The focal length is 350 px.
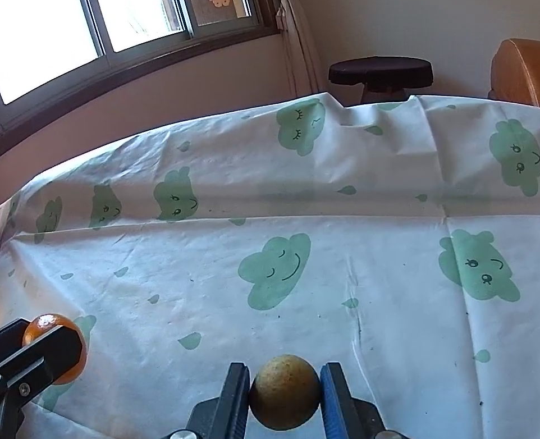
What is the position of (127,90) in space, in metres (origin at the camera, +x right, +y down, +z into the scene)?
(-0.584, -0.559, 1.280)

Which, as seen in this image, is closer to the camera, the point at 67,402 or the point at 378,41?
the point at 67,402

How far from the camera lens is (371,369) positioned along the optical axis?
0.14m

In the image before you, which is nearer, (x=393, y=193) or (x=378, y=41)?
(x=393, y=193)

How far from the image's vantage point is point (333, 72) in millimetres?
1804

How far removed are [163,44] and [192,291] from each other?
1.61 metres

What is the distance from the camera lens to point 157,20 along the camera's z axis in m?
1.46

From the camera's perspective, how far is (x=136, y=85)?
131.1 cm

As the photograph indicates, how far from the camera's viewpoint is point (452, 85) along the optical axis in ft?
6.28

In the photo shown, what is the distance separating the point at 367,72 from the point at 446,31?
0.72 metres

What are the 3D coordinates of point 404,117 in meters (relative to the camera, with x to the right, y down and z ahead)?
(0.106, -0.086, 0.256)

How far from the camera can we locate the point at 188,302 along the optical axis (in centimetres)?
20.3

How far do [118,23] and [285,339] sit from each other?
5.361ft

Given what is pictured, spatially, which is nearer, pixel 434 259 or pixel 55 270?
pixel 434 259

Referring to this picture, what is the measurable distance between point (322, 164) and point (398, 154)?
5.7 cm

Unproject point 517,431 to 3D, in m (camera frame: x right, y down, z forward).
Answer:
(0.099, 0.079, 0.090)

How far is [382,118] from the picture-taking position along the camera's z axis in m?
0.26

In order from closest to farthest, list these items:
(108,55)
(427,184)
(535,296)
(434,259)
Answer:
(535,296), (434,259), (427,184), (108,55)

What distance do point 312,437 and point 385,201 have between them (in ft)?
0.56

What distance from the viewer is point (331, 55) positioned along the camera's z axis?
2.20 m

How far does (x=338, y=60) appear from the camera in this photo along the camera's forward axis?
2.20 metres

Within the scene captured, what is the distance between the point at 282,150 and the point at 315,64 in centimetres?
209.5

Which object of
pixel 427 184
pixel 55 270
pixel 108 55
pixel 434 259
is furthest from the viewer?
pixel 108 55
